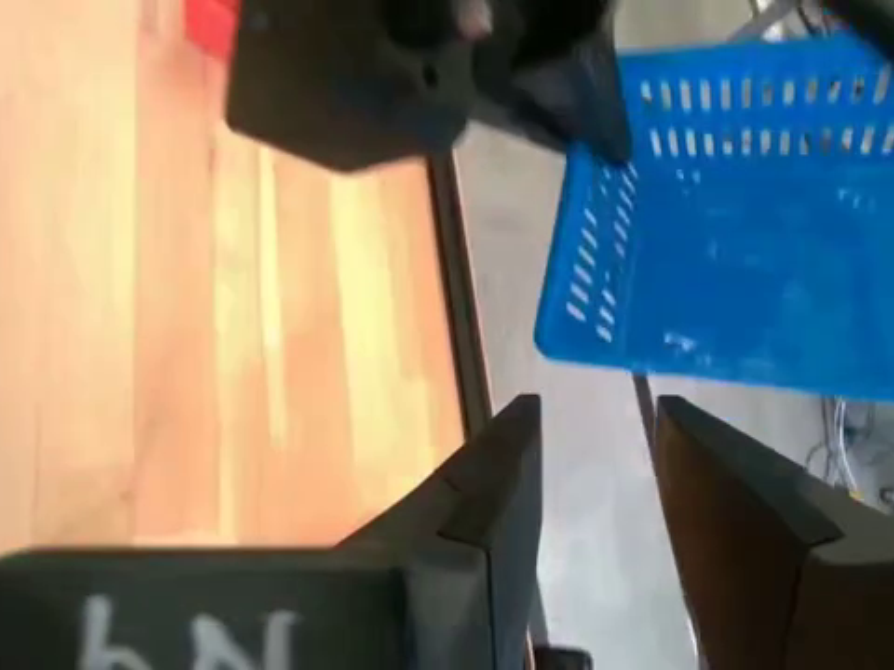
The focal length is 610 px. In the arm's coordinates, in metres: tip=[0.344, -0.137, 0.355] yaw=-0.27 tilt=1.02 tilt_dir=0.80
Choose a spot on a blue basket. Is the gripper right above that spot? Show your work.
Blue basket: pixel (816, 252)
Where the gripper would land: (178, 583)
Offset right in the picture ≈ 0.150 m
Offset up in the picture ≈ 0.115 m
Picture right, in the arm's axes = (cos(yaw), sin(yaw)) = (cos(-0.27), sin(-0.27)) = (0.964, -0.267)
Picture up, in the arm's axes = (-sin(yaw), cos(yaw)) = (0.267, 0.964)
Move = offset right × picture right + offset up × picture up = 0.150 × (0.964, -0.267) + 0.115 × (0.267, 0.964) = (0.175, 0.071) m
New position = tip + move = (0.344, -0.137) + (0.175, 0.071) = (0.519, -0.066) m
Length of the move = √(0.175² + 0.071²) = 0.189 m
Lined up (within 0.02 m)? 0.189 ≥ 0.02, so no
